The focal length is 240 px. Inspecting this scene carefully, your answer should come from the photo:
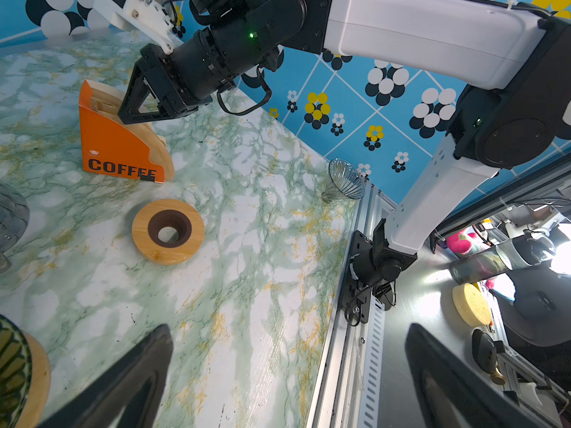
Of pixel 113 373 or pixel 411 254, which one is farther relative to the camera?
pixel 411 254

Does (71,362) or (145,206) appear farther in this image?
(145,206)

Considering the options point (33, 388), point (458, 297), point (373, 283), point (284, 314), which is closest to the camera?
point (33, 388)

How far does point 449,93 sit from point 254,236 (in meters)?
0.540

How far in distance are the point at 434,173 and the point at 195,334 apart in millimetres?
399

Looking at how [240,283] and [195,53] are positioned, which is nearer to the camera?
[195,53]

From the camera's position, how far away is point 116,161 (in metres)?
0.363

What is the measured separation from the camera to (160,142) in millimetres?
383

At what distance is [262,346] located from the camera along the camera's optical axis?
38.4 cm

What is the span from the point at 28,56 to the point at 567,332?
1.875 meters

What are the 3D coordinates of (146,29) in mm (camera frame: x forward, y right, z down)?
(260, -157, -195)

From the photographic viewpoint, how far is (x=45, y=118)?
14.75 inches

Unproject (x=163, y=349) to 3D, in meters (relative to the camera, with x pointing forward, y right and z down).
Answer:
(0.094, -0.046, 0.047)

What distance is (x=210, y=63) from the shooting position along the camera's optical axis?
0.258 m

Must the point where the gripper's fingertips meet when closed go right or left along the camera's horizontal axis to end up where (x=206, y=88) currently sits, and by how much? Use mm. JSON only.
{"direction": "left", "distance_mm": 94}

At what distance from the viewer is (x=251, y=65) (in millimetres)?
268

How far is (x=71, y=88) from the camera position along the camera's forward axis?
0.417 metres

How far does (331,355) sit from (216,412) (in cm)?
20.3

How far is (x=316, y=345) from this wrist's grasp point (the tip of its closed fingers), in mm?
374

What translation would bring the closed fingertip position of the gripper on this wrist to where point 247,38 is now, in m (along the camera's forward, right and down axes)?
(0.146, -0.040, -0.219)

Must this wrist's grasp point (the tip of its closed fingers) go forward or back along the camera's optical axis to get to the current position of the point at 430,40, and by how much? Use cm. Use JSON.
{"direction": "forward", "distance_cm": 12.1}

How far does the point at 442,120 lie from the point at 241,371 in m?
0.661

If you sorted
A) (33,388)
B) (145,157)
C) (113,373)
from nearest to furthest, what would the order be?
1. (113,373)
2. (33,388)
3. (145,157)

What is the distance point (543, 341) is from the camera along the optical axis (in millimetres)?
1069

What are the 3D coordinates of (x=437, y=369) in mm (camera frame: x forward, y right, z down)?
(78, 48, 45)

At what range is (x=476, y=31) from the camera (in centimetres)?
20.5

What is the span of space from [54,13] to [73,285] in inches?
19.75
